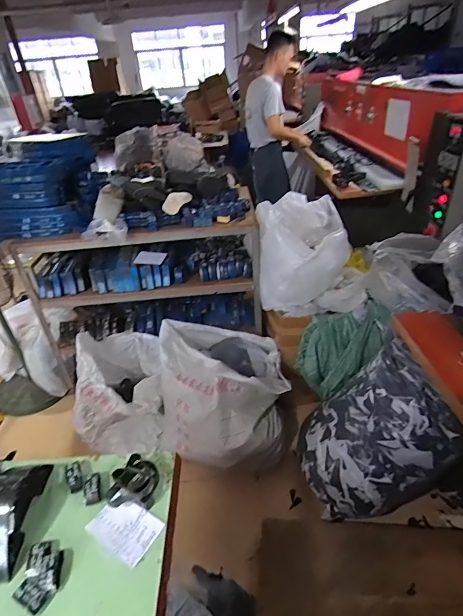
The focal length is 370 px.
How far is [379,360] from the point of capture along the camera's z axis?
1432 mm

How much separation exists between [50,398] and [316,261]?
5.587 feet

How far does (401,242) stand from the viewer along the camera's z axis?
1.228 m

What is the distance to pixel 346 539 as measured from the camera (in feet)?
4.327

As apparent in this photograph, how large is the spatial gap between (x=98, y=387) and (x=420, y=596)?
136.5cm

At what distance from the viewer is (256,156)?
238.3 centimetres

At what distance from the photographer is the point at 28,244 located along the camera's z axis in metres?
1.536

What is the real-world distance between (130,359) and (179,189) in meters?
0.876

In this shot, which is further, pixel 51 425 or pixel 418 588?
pixel 51 425

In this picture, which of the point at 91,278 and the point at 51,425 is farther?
the point at 51,425

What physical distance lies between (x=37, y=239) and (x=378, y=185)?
1.556 meters

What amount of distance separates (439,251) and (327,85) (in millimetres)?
1684

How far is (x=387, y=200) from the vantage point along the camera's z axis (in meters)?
1.689

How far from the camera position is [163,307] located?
1.921 metres

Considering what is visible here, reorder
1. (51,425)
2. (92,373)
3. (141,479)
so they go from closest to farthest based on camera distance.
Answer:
(141,479) < (92,373) < (51,425)

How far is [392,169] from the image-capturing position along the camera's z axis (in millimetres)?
1674

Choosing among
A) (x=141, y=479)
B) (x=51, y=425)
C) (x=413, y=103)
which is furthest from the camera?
(x=51, y=425)

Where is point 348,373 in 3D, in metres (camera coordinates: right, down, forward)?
(0.526, 0.292, 1.646)

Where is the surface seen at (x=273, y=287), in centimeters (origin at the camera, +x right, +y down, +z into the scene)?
(18.0, -8.6, 155.7)

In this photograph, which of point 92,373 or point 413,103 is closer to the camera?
point 413,103

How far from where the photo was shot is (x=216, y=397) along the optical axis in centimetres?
155.3

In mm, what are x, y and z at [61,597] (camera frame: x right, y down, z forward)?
(-332, 567, 719)

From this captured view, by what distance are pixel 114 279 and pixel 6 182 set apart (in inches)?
21.92
